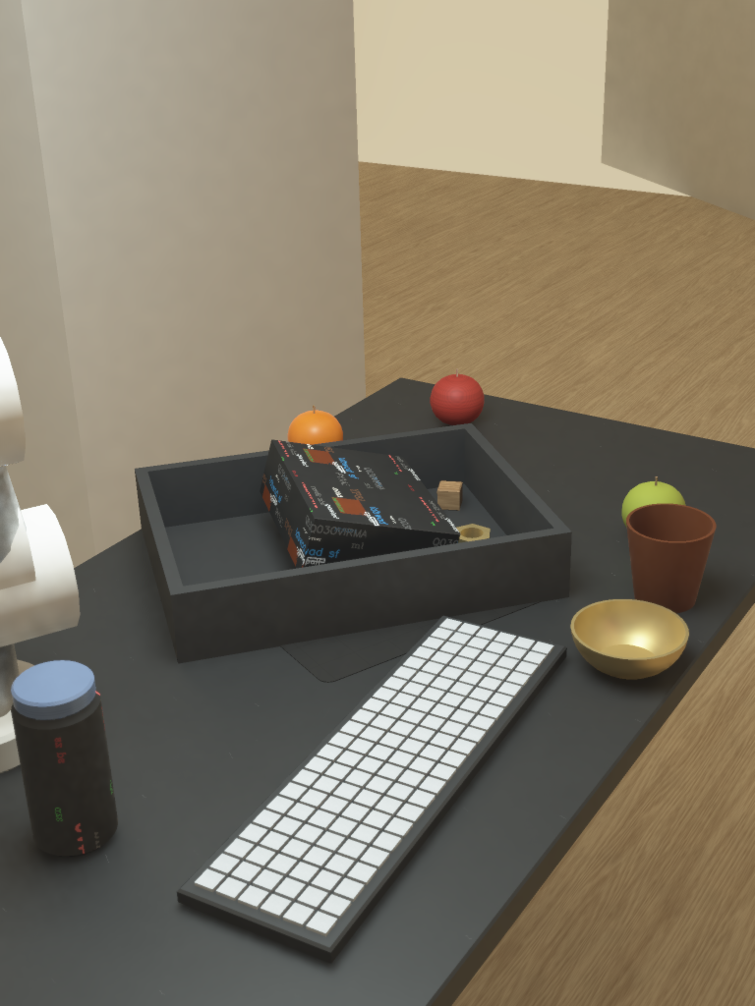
Query: For this image, determine the depth of the cube @ (449,495).
A: 3.4 feet
B: 5.0 feet
Result: B
Query: For this image, determine the depth of the bowl @ (629,637).
A: 17.2 feet
B: 4.1 feet
C: 35.2 feet
D: 8.5 feet
Result: B
Query: For this image, determine the depth of the box @ (349,504).
A: 1.1 feet
B: 4.4 feet
C: 2.2 feet
D: 8.7 feet
Result: B
